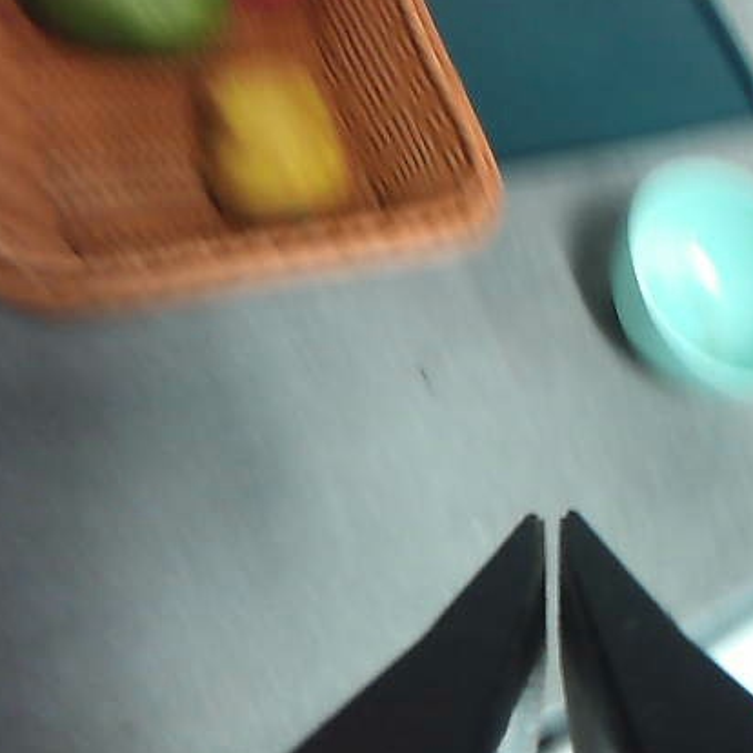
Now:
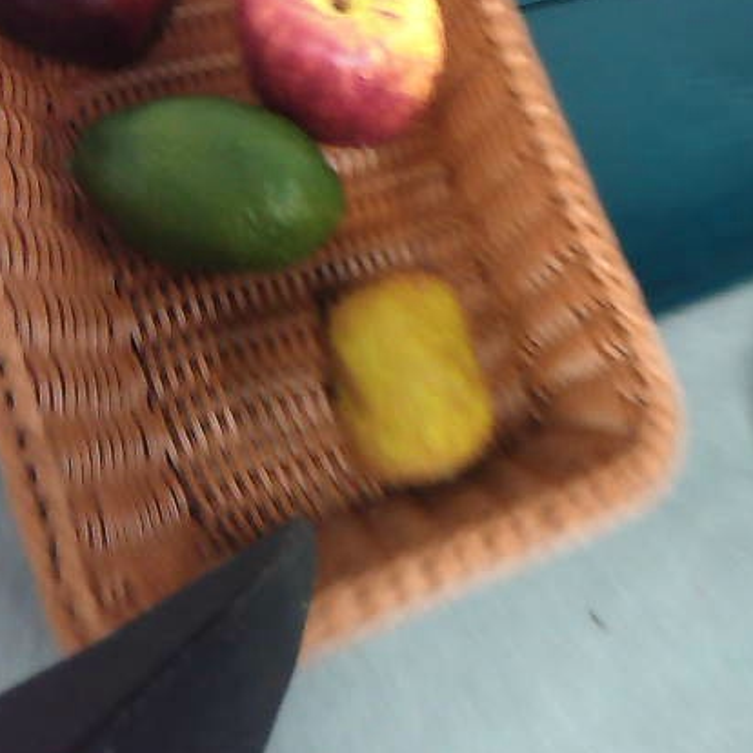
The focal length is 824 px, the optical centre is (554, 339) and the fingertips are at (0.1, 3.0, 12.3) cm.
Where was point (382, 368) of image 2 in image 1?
[253, 110]
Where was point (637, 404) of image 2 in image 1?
[461, 162]
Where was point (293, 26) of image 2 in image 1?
out of view
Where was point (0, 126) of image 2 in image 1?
out of view
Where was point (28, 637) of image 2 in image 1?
out of view
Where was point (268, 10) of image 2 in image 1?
out of view
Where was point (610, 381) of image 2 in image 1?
[439, 149]
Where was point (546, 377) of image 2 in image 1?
[387, 168]
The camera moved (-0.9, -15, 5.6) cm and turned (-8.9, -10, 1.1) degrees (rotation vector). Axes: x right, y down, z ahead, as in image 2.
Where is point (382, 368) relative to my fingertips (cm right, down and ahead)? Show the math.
Match in image 1: (253, 110)
Lens distortion: small
Corrected for the turn = (253, 110) rotated by (8.9, 10, -1.1) degrees = (391, -16)
Parallax in y = -16 - 368 = -384 px
Pixels from centre = -16 - 339 = -355 px
Depth = (focal length * move down - pixels from centre * move ahead) / parallax = (824 * (-15) - (-355) * 5.6) / (-384) = (-12360 - (-1988)) / (-384) = -10372 / (-384) = 27.0 cm
Right of the camera = (x - centre x) * depth / focal length = (382 - 554) * 27.0 / 824 = -5.6 cm
Down from the camera = (y - centre y) * depth / focal length = (368 - 339) * 27.0 / 824 = 1.0 cm
Offset = (right, down, depth) - fingertips = (-5.6, 1.0, 27.0) - (0.1, 3.0, 12.3) = (-5.7, -2.0, 14.7) cm
Between the fingers? no
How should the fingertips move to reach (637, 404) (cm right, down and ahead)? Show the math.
Match in image 1: (461, 162)
Lens distortion: small
Corrected for the turn = (461, 162) rotated by (8.9, 10, -1.1) degrees = (600, 24)
Parallax in y = 24 - 404 = -380 px
Pixels from centre = 24 - 339 = -315 px
Depth = (focal length * move down - pixels from centre * move ahead) / parallax = (824 * (-15) - (-315) * 5.6) / (-380) = (-12360 - (-1764)) / (-380) = -10596 / (-380) = 27.9 cm
Right of the camera = (x - centre x) * depth / focal length = (637 - 554) * 27.9 / 824 = 2.8 cm
Down from the camera = (y - centre y) * depth / focal length = (404 - 339) * 27.9 / 824 = 2.2 cm
Offset = (right, down, depth) - fingertips = (2.8, 2.2, 27.9) - (0.1, 3.0, 12.3) = (2.7, -0.8, 15.6) cm
Between the fingers? no
